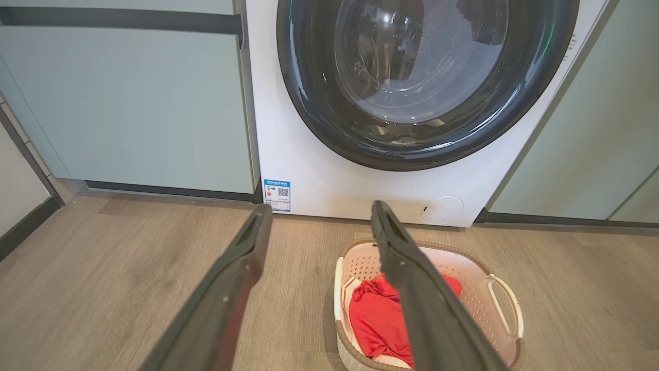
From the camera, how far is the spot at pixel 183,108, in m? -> About 0.531 m
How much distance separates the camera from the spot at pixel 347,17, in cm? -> About 42.2 cm
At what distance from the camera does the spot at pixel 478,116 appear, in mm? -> About 486 mm
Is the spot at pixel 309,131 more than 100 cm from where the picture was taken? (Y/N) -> N
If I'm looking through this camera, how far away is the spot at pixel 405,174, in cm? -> About 61.2 cm
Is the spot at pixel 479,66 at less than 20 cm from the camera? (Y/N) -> N
